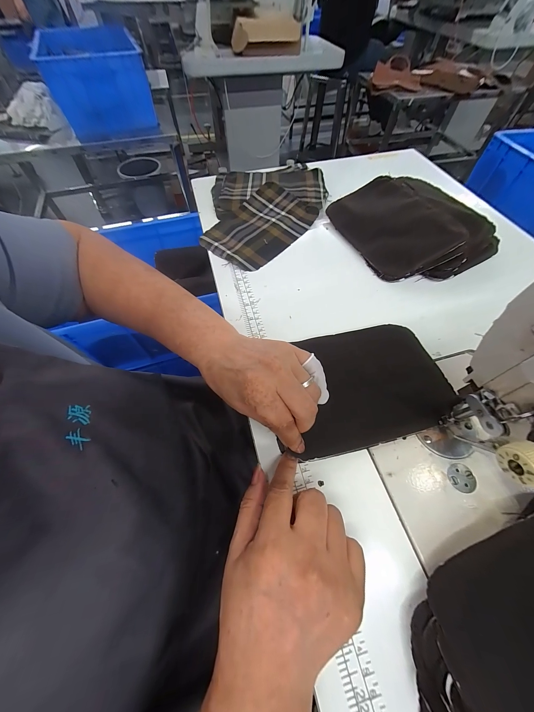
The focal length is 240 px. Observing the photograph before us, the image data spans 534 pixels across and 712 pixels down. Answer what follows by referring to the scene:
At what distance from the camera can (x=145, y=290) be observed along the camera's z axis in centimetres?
24.8

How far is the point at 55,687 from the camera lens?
0.131 m

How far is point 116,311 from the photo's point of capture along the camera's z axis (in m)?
0.271

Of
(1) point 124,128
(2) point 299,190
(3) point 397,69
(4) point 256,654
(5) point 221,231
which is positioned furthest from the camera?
(3) point 397,69

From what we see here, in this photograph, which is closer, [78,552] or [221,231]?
[78,552]

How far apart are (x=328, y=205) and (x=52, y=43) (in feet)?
4.629

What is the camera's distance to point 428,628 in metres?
0.162

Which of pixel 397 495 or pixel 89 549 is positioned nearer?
pixel 89 549

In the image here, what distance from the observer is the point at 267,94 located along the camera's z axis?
4.210 feet

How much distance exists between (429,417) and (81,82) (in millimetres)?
1502

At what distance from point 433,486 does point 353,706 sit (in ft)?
0.522

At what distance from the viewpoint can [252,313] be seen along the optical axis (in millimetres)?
321

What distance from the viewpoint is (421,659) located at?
0.516ft

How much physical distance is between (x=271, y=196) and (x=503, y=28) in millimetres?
2499

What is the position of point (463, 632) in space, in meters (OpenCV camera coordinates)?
(0.129, 0.181, 0.156)

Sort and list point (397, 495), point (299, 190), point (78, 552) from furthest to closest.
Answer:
point (299, 190) → point (397, 495) → point (78, 552)

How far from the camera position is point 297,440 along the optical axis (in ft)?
0.708

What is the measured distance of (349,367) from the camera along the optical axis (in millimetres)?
268

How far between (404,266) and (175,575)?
0.452 meters

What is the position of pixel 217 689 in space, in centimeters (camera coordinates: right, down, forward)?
(-2.9, 19.7, 14.1)

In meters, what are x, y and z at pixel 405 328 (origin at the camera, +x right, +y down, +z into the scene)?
(0.177, -0.035, 0.305)

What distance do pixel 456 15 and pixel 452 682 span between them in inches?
115.56

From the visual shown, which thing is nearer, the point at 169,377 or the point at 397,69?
the point at 169,377
